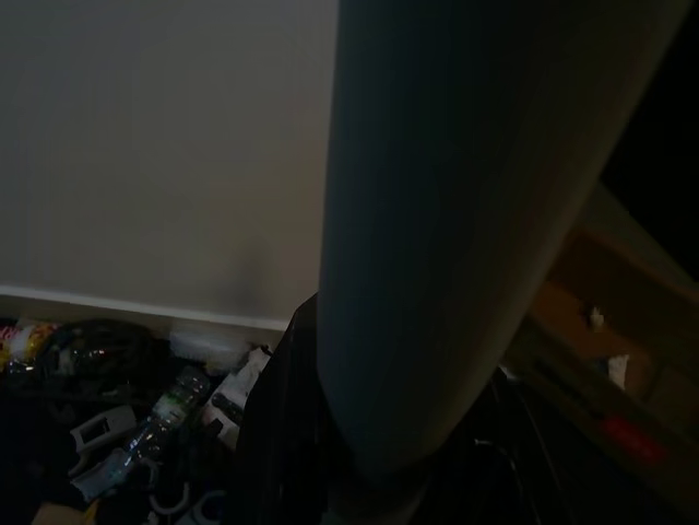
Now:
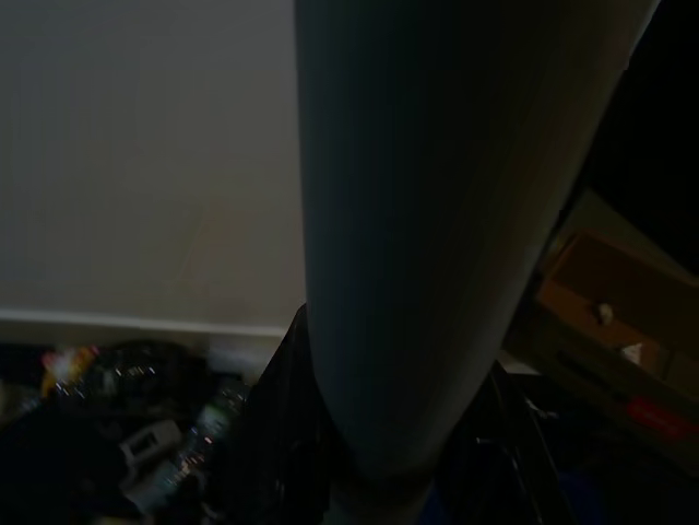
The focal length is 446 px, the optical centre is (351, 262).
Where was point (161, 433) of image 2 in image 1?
[114, 420]
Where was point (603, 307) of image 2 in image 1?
[594, 312]
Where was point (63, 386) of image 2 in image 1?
[15, 363]
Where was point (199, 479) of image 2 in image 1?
[150, 470]
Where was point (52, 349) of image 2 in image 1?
[14, 324]
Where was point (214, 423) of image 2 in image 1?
[169, 414]
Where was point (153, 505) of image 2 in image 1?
[100, 495]
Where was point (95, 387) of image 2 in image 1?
[49, 366]
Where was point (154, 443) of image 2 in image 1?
[107, 430]
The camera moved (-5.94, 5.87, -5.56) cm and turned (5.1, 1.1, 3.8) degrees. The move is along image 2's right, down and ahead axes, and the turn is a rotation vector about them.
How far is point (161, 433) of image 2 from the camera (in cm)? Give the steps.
Same point in image 1: (114, 420)
Lens distortion: small
With the camera's turn undone = (114, 420) rotated by (-5.1, -1.1, -3.8) degrees = (106, 485)
Shift in x = 106 - 161 = -55 px
Pixels from centre = 106 - 351 = -245 px
Depth = (focal length * move right - pixels from centre * move ahead) / shift = (446 * (-5.94) - (-245) * (-5.56)) / (-55) = (-2649.24 - 1362.2) / (-55) = -4011.44 / (-55) = 72.9 cm
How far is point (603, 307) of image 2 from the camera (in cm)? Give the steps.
Same point in image 1: (594, 312)
Lens distortion: small
With the camera's turn undone = (594, 312) rotated by (-5.1, -1.1, -3.8) degrees = (590, 336)
Shift in y = 336 - 307 = 29 px
Pixels from centre = 336 - 262 = 74 px
Depth = (focal length * move down - pixels from centre * move ahead) / shift = (446 * 5.87 - 74 * (-5.56)) / 29 = (2618.02 - (-411.44)) / 29 = 3029.46 / 29 = 104.5 cm
